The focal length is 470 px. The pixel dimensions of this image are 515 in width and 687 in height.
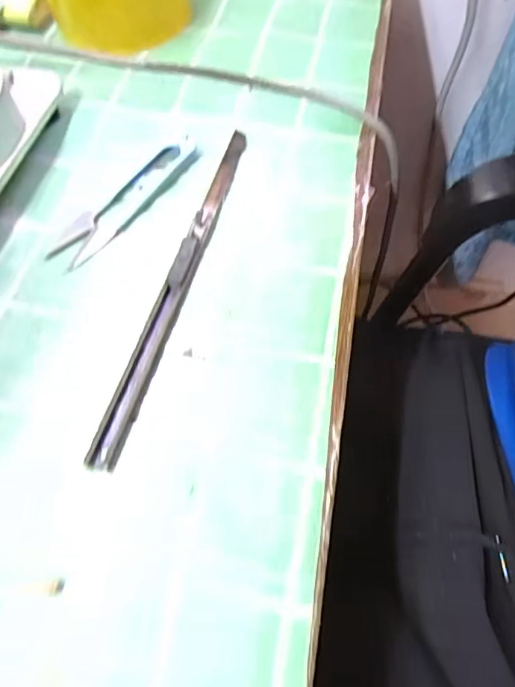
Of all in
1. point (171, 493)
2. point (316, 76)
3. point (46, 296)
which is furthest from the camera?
point (316, 76)

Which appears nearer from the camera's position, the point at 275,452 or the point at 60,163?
the point at 275,452

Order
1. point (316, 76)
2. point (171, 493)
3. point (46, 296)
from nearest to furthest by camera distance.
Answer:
point (171, 493), point (46, 296), point (316, 76)

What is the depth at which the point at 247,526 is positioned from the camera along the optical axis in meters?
0.17

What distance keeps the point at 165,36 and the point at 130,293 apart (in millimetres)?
213

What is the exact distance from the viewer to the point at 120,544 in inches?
6.72

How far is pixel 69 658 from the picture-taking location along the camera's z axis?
0.15 metres

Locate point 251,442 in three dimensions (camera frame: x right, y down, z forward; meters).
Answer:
(-0.002, 0.040, 0.188)

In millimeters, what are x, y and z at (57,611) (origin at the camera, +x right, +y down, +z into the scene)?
(-69, 93, 162)

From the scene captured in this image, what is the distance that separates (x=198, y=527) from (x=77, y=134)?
234mm

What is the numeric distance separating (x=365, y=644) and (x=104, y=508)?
157 millimetres

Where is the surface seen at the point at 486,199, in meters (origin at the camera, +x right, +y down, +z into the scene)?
(0.151, -0.095, 0.310)

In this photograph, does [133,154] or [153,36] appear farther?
[153,36]

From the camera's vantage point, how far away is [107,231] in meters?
0.24

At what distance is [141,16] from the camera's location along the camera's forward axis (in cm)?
30.7

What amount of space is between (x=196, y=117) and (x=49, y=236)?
0.371 feet

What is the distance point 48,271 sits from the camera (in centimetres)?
23.1

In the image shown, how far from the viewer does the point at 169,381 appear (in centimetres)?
20.1

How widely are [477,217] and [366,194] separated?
115 millimetres

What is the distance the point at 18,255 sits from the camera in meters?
0.24

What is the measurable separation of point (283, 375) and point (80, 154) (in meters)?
0.18

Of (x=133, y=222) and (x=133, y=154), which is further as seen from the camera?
(x=133, y=154)

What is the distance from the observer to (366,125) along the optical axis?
27.5 centimetres
